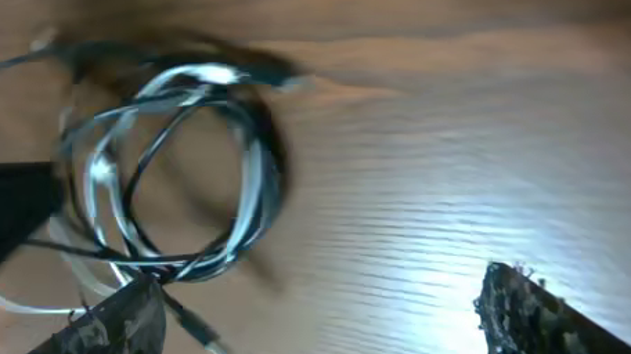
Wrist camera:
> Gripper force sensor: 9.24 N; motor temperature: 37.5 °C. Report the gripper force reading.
The gripper force sensor reads 9.24 N.
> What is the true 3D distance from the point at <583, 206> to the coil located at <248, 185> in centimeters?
14.6
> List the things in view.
A coiled bundle of black and light-coloured cables, a dark object at the left edge, and two dark gripper fingers at the bottom.
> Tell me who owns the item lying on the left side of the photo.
I can't tell who owns the bundle of cables from a photo.
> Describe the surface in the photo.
A shiny brown wooden surface.
